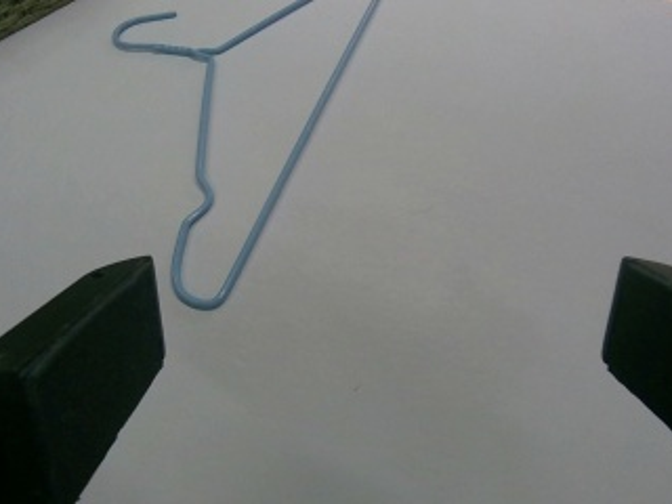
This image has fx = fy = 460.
Tell me the distance between the point at (x=544, y=421) and the point at (x=13, y=242).
A: 19 cm B: 28 cm C: 43 cm
Answer: B
Can you measure the point at (x=133, y=53) to the point at (x=166, y=175)?
A: 27 cm B: 94 cm C: 51 cm D: 15 cm
Answer: D
Which is closest to the camera between the point at (x=544, y=421) and the point at (x=322, y=255)?
A: the point at (x=544, y=421) B: the point at (x=322, y=255)
Answer: A
please estimate depth for the point at (x=603, y=68)
A: 32 cm B: 64 cm
Answer: A
